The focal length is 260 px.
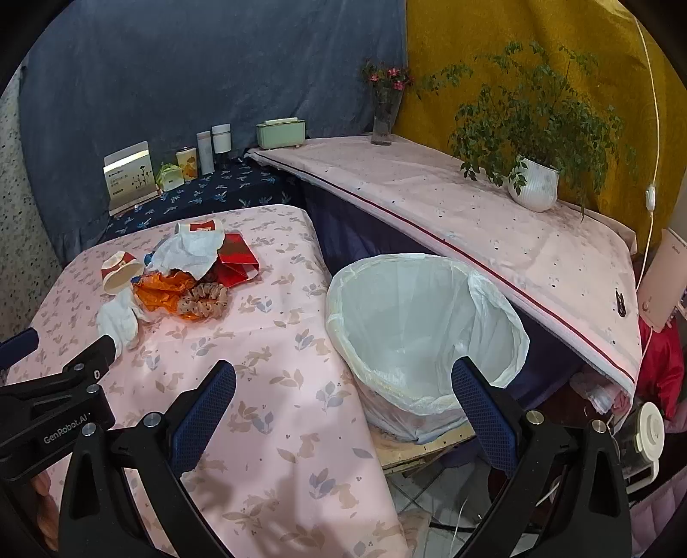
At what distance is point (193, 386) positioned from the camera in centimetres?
23.6

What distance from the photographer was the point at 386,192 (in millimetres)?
538

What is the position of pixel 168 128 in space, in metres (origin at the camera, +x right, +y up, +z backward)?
(-0.715, 0.650, -0.749)

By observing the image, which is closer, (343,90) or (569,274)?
(569,274)

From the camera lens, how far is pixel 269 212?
557 mm

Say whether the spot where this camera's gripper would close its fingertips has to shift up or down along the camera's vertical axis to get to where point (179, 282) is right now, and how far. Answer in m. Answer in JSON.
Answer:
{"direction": "up", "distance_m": 0.045}

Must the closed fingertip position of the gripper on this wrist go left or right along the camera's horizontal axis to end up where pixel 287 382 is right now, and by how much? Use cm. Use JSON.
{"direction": "left", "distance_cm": 5.9}

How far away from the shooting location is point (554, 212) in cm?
60.9

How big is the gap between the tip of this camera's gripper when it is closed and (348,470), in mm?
128

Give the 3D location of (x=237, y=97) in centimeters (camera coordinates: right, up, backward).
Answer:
(-45.1, 80.4, -83.5)

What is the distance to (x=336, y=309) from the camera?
1.023 ft

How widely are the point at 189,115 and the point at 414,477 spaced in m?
1.629

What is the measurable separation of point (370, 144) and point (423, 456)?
1180 mm

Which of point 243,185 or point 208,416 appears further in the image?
point 243,185

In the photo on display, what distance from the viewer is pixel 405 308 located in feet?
1.498

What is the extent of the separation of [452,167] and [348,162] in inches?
15.27

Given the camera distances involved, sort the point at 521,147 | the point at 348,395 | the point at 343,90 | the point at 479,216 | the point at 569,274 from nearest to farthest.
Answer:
the point at 348,395, the point at 569,274, the point at 479,216, the point at 521,147, the point at 343,90

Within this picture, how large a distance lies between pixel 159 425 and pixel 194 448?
14mm

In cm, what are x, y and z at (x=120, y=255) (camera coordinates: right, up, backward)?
(-42.1, 6.3, -36.5)

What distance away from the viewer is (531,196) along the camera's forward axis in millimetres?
558

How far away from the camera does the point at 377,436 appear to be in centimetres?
35.5

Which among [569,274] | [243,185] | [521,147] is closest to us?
[569,274]

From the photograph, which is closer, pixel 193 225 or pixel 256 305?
pixel 256 305

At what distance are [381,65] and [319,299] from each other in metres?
1.196

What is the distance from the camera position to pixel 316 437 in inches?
8.22

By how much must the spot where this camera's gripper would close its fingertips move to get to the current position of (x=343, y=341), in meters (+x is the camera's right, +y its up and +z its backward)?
(-0.003, -0.017, -0.142)

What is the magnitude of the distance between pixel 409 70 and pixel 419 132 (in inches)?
12.81
